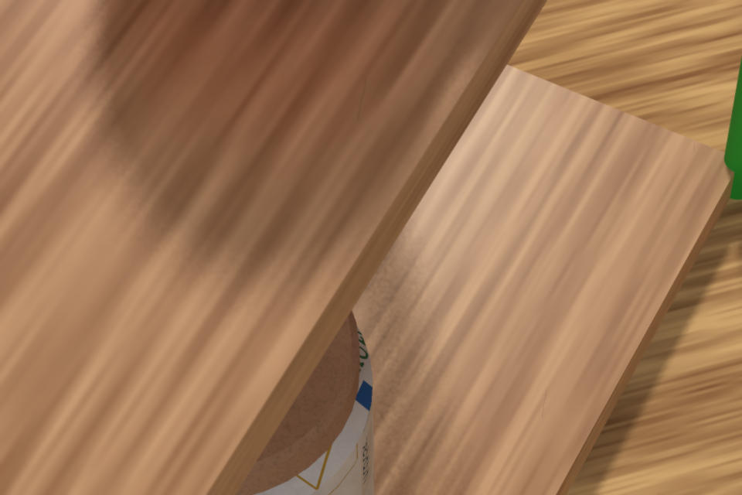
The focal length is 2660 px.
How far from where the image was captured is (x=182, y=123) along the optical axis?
0.55 meters

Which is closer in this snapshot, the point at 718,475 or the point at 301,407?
the point at 301,407

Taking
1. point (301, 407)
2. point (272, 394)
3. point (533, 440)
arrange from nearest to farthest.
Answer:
point (272, 394)
point (301, 407)
point (533, 440)

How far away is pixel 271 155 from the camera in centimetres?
54.9

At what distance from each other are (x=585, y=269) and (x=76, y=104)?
1.201 ft

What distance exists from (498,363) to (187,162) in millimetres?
341

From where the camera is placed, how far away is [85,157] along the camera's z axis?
0.55 meters

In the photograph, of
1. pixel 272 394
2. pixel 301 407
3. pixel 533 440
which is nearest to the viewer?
pixel 272 394

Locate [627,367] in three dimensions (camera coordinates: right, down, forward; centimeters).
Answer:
(8.4, 4.0, 87.5)

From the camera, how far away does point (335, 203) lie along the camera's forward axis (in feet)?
1.78

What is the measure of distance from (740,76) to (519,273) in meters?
0.10

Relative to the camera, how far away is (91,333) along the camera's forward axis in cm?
52.5

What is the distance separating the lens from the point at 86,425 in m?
0.51

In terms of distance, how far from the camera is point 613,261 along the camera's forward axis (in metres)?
0.90

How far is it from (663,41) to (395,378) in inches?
7.20

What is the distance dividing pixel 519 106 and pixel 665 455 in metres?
0.14

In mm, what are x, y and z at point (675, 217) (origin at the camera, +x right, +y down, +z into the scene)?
(104, -10, 908)

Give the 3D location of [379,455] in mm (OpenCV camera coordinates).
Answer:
(3, 67, 856)

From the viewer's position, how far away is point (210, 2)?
22.54 inches

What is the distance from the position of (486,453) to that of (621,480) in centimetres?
4.7

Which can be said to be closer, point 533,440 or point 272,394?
point 272,394

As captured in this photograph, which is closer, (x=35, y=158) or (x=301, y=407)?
(x=35, y=158)

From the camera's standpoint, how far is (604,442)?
876 mm
